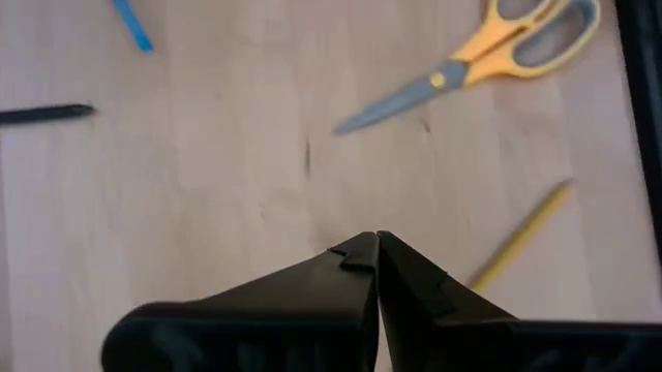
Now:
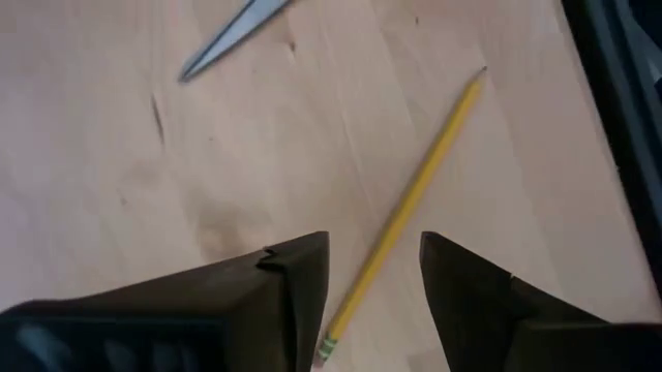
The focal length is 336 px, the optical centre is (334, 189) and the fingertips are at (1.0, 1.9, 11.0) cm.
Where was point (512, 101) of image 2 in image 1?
[589, 210]
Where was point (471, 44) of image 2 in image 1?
[564, 159]
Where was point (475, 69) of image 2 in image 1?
[564, 177]
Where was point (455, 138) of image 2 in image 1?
[541, 227]
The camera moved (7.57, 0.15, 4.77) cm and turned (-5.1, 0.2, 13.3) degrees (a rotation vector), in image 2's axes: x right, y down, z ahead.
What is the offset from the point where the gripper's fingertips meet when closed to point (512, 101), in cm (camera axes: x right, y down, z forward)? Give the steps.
Same point in image 1: (589, 210)
Lens distortion: small
With the camera's turn undone = (589, 210) rotated by (5.1, -0.2, -13.3) degrees = (583, 121)
Disparity in x = 583 - 512 = 71 px
Pixels from centre = 583 - 334 = 249 px
Depth = (focal length * move right - pixels from centre * move ahead) / disparity = (336 * 7.57 - 249 * 4.77) / 71 = (2543.52 - 1187.73) / 71 = 1355.79 / 71 = 19.1 cm
Right of the camera = (x - centre x) * depth / focal length = (512 - 334) * 19.1 / 336 = 10.1 cm
Down from the camera = (y - centre y) * depth / focal length = (101 - 189) * 19.1 / 336 = -5.0 cm
Offset = (right, down, depth) - fingertips = (10.1, -5.0, 19.1) - (1.0, 1.9, 11.0) = (9.1, -6.9, 8.1) cm
Between the fingers? no
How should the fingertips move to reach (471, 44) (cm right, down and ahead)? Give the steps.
Same point in image 1: (564, 159)
Lens distortion: small
With the camera's turn undone = (564, 159) rotated by (5.1, -0.2, -13.3) degrees = (550, 76)
Disparity in x = 550 - 471 = 79 px
Pixels from centre = 550 - 334 = 216 px
Depth = (focal length * move right - pixels from centre * move ahead) / disparity = (336 * 7.57 - 216 * 4.77) / 79 = (2543.52 - 1030.32) / 79 = 1513.2 / 79 = 19.2 cm
Right of the camera = (x - centre x) * depth / focal length = (471 - 334) * 19.2 / 336 = 7.8 cm
Down from the camera = (y - centre y) * depth / focal length = (44 - 189) * 19.2 / 336 = -8.3 cm
Offset = (right, down, depth) - fingertips = (7.8, -8.3, 19.2) - (1.0, 1.9, 11.0) = (6.8, -10.2, 8.2) cm
Between the fingers? no
